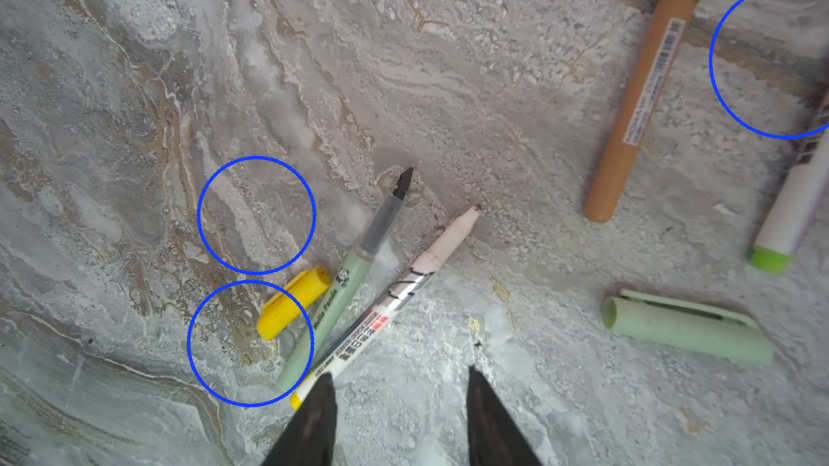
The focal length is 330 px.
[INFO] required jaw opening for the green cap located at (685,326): 1.8 centimetres
